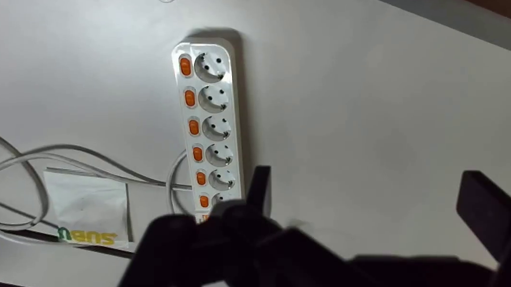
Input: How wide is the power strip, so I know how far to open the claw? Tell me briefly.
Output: 76 mm wide.
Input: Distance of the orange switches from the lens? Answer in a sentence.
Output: The camera is 478 mm from the orange switches.
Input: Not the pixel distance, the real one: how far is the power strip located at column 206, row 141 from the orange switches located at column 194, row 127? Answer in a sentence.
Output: The distance is about 26 mm.
